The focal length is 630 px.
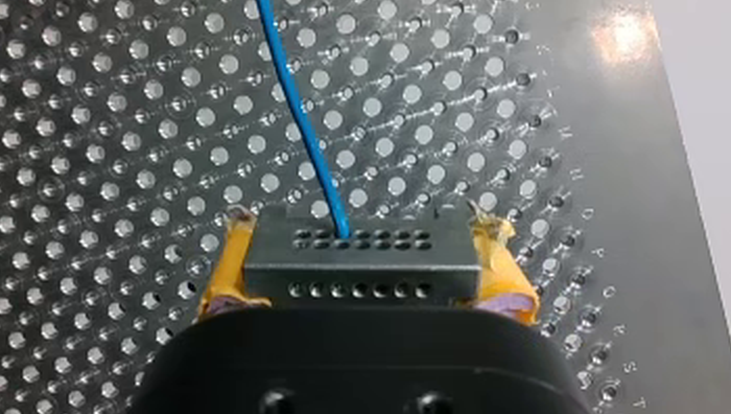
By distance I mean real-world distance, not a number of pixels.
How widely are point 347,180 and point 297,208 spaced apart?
0.032 m

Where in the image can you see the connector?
[358,258]

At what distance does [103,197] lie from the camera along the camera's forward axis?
12.73 inches

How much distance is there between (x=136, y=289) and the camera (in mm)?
329

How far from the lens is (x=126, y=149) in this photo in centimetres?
31.9

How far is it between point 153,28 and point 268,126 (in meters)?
0.073

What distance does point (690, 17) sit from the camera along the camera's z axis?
0.313 meters

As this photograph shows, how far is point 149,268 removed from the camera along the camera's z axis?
327 millimetres

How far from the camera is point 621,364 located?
1.101ft

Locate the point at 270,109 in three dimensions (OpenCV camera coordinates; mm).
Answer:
(-48, -49, 315)

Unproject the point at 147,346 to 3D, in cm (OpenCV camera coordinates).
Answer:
(-11.6, 7.4, 33.3)

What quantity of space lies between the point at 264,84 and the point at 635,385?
251 millimetres

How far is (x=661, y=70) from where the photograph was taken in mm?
312

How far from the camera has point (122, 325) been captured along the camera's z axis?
0.332 metres
